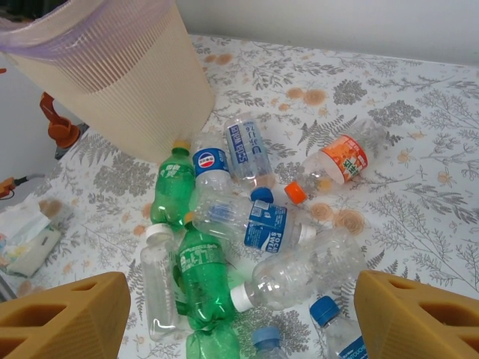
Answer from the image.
From the camera's perspective, is 'to the left of the green bottle seen at (175, 182)' a wrong description of where the blue-capped bottle seen at (345, 342) is?
Answer:
yes
Of the orange cap seen at (293, 190) and the green bottle seen at (175, 182), how many sit further right in the photo than the green bottle seen at (175, 182): none or one?
Answer:
one
